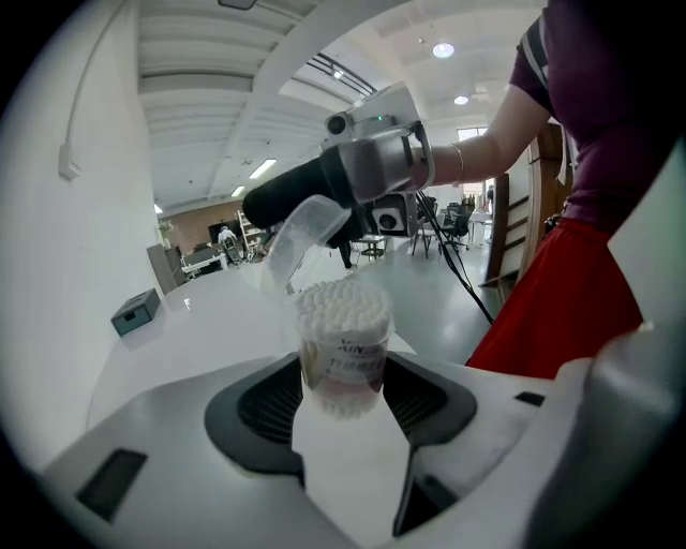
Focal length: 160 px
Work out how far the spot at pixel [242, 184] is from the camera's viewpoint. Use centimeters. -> Approximately 365.0 centimeters
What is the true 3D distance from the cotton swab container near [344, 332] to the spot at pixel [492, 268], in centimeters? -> Approximately 241.8 centimeters
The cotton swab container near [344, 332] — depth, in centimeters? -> Approximately 7.8 centimeters
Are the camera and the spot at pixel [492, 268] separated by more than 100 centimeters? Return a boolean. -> True
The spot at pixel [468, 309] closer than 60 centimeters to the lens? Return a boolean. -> False
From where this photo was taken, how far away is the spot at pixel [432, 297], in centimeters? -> Approximately 178.7 centimeters
